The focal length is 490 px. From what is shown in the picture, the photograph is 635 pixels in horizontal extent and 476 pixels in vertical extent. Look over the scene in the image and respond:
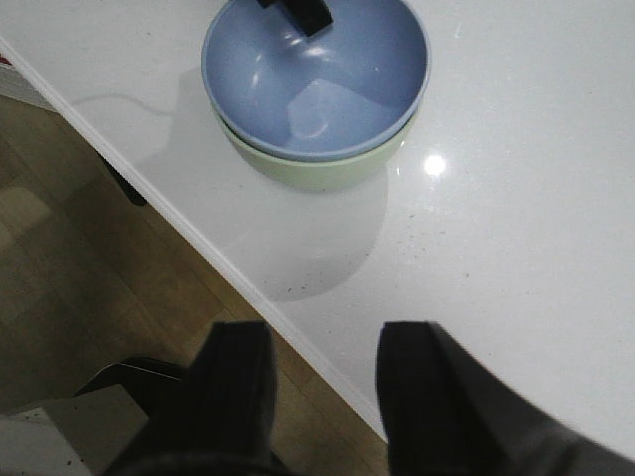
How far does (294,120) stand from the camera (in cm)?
34.2

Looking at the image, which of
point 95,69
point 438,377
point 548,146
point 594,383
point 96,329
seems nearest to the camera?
point 438,377

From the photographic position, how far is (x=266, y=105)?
33.5cm

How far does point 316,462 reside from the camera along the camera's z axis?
990mm

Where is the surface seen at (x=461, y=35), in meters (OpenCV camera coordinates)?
(0.119, -0.167, 0.407)

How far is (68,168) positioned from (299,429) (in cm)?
84.7

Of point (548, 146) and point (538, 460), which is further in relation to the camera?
point (548, 146)

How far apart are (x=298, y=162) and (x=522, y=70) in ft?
0.74

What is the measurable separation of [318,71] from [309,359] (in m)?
0.20

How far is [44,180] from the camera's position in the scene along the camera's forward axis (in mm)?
1231

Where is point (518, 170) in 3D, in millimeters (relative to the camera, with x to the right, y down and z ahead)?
(144, -48, 355)

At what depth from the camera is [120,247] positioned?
115.9cm

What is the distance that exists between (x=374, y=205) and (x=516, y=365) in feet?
0.44

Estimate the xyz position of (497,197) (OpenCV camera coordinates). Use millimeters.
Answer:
(126, -28, 347)

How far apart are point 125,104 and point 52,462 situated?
449 millimetres

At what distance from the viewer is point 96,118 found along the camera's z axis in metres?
0.38

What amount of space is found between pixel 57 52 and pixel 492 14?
0.36 metres

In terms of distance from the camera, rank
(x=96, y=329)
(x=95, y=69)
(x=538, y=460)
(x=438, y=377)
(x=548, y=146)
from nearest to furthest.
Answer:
(x=538, y=460) < (x=438, y=377) < (x=548, y=146) < (x=95, y=69) < (x=96, y=329)

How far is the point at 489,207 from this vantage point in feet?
1.13

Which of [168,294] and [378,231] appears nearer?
[378,231]

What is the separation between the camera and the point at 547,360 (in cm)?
30.3

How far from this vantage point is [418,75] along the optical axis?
11.90 inches
